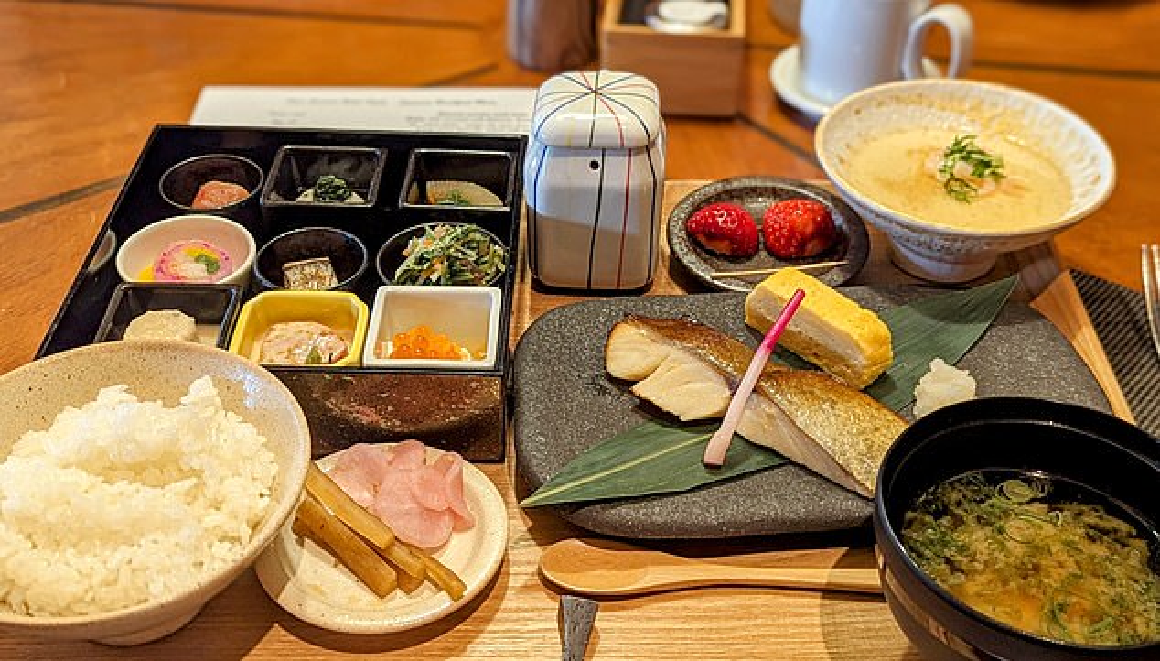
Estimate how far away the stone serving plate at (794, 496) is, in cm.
40.8
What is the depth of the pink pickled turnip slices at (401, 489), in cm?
36.9
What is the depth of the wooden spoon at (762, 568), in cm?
36.0
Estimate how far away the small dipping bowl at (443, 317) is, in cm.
42.9
